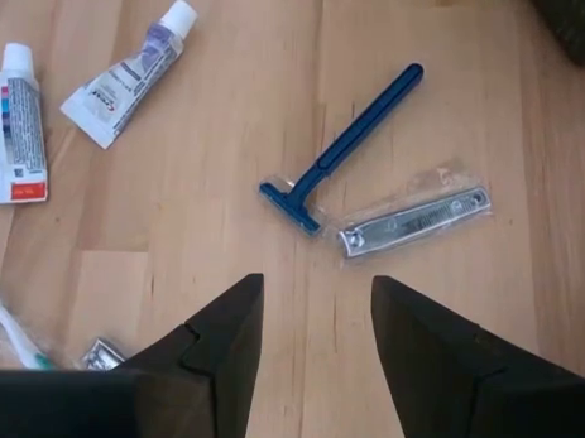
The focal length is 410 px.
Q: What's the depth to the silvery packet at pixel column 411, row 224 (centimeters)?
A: 20.5 centimeters
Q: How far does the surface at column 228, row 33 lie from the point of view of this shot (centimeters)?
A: 25.9 centimeters
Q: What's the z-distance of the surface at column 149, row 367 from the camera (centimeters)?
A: 5.9 centimeters
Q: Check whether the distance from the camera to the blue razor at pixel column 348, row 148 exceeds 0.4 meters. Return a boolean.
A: false
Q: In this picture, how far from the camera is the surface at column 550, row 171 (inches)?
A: 8.4 inches
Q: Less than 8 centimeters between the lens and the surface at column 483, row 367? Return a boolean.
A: true
